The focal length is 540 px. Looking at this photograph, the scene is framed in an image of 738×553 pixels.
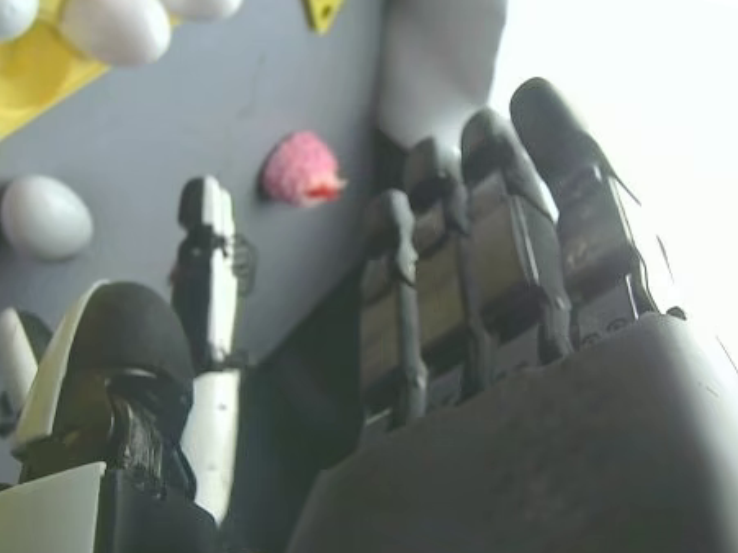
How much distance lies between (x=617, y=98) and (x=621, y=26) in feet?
0.198

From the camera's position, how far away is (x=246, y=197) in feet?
1.734

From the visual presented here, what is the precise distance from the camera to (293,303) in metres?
0.795

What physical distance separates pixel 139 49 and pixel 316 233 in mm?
451

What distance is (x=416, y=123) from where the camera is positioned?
616 mm

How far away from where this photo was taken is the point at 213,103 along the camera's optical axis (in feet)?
1.367

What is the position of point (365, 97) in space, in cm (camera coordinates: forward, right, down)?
(59.1, -0.2, -19.1)

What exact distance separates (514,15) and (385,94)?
198mm

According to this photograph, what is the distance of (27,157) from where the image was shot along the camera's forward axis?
324 mm

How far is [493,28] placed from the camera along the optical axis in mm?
454

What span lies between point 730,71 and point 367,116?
363 mm

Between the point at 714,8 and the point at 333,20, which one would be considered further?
the point at 333,20

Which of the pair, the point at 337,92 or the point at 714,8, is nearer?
the point at 714,8

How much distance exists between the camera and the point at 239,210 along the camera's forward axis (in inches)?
21.09

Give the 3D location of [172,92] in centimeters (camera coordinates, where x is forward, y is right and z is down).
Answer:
(37.9, -12.9, -12.2)

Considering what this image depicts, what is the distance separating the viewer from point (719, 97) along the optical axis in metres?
0.377

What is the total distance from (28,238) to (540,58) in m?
0.391

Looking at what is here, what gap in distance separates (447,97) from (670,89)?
0.717 feet

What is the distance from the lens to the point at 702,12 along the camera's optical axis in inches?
13.59

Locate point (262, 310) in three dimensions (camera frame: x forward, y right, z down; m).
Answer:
(0.722, -0.139, 0.045)

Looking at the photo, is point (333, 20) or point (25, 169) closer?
point (25, 169)
